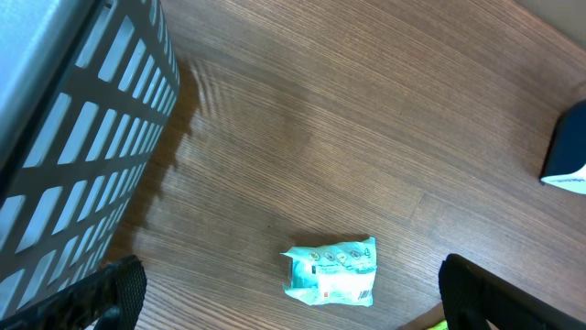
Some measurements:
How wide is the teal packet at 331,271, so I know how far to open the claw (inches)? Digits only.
2.4
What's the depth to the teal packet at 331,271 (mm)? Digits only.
315
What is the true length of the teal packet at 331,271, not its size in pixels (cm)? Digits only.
9.8
